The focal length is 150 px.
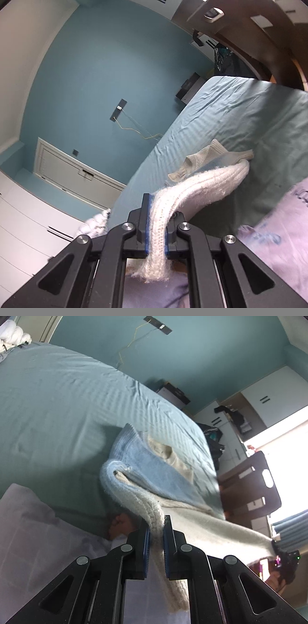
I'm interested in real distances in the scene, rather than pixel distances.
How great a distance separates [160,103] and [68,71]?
4.400 feet

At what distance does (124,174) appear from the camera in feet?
7.232

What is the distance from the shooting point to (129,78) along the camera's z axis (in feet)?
5.295

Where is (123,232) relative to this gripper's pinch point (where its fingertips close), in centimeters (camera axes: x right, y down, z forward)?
(-2.0, 0.1, -5.3)

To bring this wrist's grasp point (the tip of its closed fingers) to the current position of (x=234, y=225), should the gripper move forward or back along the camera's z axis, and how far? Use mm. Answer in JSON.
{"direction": "forward", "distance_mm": 146}

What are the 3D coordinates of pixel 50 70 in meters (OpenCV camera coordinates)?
(-1.430, -1.183, 1.377)

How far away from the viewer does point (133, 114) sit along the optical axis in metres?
1.820

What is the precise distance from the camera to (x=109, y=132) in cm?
189.3

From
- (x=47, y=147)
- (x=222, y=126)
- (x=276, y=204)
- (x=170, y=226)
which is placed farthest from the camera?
(x=47, y=147)

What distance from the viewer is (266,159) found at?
29.4 centimetres

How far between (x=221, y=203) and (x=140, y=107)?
5.401 ft

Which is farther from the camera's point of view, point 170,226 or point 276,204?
point 276,204

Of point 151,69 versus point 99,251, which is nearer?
point 99,251

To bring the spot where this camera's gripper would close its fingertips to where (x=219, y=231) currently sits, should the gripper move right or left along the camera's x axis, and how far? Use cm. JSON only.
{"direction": "right", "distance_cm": 16.2}

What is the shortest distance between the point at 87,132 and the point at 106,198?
117.8 cm

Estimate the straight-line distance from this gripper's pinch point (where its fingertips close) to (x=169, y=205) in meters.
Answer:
0.032

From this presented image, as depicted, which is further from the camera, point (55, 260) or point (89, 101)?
point (89, 101)

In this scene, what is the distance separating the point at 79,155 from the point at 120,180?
77.1 centimetres

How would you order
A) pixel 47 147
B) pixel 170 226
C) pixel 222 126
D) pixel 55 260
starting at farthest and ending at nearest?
pixel 47 147
pixel 222 126
pixel 170 226
pixel 55 260

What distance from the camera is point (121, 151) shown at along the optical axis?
6.671ft

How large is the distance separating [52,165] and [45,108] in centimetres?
94.5

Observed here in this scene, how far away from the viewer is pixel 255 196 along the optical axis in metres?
0.266

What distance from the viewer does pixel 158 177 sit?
754 millimetres

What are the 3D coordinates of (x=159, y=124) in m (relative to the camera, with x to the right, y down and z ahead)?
(0.075, -0.390, 1.883)

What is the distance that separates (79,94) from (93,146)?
75.5 centimetres

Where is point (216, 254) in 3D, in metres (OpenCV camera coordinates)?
(0.036, 0.058, 0.064)

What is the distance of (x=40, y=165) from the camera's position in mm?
1937
